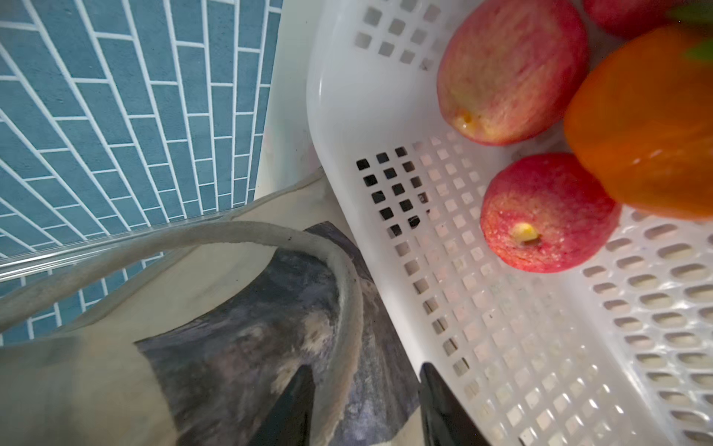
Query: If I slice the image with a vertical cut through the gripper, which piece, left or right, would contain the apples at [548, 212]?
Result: right
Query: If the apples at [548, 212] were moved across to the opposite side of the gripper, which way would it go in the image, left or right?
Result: left
